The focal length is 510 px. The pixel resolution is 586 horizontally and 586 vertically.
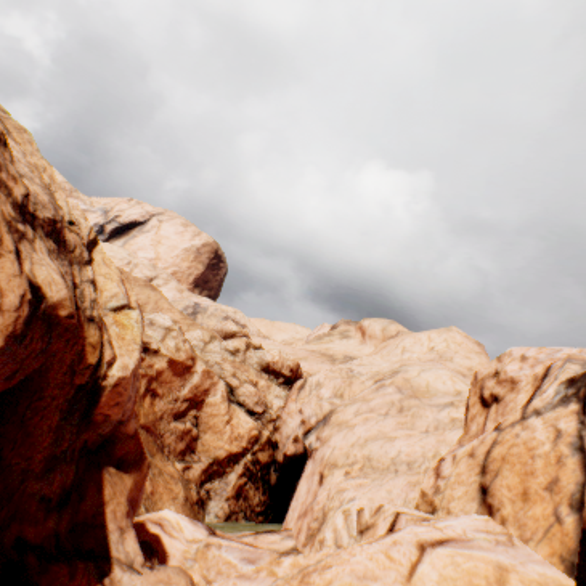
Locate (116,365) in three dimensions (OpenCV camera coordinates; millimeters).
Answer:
(-4277, 1661, 13462)

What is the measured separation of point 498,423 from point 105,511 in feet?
48.7

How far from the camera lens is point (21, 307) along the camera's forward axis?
762 cm

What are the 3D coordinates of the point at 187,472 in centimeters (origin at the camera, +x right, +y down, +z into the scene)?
(-564, 958, 3064)

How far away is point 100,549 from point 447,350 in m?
27.6

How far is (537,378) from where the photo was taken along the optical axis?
20.1m

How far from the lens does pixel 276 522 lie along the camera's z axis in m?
35.0

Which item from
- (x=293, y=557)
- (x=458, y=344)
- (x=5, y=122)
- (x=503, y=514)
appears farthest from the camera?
(x=458, y=344)

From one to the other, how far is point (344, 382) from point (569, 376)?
1639 centimetres

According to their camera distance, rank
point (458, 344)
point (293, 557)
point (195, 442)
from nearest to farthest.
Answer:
point (293, 557) < point (195, 442) < point (458, 344)

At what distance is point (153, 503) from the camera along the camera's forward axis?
88.2 feet

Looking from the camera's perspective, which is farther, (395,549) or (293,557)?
(293,557)

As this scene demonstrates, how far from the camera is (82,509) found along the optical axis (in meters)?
12.4

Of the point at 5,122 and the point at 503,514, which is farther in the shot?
the point at 503,514

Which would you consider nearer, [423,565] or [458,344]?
[423,565]

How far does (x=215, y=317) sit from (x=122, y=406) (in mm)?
66026

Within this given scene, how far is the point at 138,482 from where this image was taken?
14.9m

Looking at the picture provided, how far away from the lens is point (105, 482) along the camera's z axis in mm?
13244

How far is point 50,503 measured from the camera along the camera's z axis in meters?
11.4

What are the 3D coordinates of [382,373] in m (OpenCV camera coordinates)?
(5.57, 4.66, 31.84)

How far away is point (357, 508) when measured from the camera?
20830 millimetres

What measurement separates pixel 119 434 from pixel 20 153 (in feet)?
24.9

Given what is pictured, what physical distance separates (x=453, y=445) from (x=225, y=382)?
1606 centimetres
